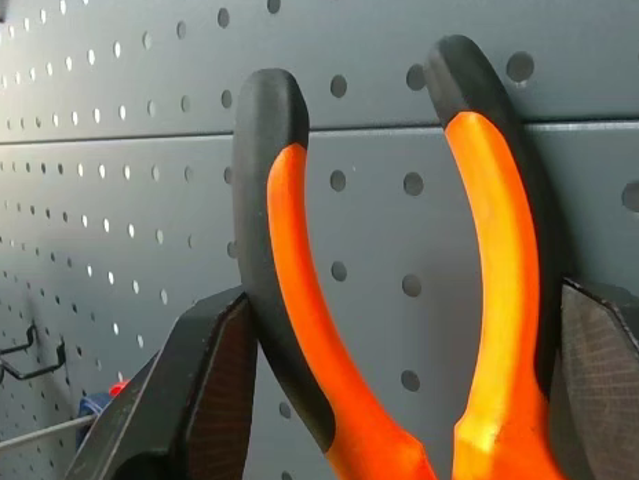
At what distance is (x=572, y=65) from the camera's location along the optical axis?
99mm

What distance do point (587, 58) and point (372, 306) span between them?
0.08 meters

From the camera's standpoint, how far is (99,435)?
0.215 ft

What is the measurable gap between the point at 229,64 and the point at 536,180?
109 millimetres

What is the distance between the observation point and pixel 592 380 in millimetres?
79

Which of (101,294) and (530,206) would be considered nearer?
(530,206)

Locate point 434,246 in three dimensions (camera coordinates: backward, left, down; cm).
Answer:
(-12.5, -2.7, 0.1)

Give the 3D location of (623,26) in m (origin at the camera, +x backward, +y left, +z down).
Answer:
(-0.092, -0.053, -0.037)

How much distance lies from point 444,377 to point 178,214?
0.12 meters

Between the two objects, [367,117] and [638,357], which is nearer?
[638,357]

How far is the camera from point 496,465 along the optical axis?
8.1 cm

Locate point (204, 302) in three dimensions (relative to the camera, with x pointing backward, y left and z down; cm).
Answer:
(-8.7, 1.8, 1.0)

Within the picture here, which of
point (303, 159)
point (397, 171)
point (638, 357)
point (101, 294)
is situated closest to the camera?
point (638, 357)

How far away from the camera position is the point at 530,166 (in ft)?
0.31

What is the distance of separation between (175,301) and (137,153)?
0.06 m

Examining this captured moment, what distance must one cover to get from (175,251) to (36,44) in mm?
149

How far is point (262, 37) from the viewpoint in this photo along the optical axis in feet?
0.52

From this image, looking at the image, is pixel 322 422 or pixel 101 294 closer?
pixel 322 422

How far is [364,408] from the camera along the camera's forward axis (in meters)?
0.09

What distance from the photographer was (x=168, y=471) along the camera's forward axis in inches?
2.45

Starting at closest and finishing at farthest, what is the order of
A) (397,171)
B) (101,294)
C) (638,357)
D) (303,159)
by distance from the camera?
1. (638,357)
2. (303,159)
3. (397,171)
4. (101,294)

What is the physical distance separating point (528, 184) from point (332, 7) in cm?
7.4

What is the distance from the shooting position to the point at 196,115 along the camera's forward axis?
0.19 m
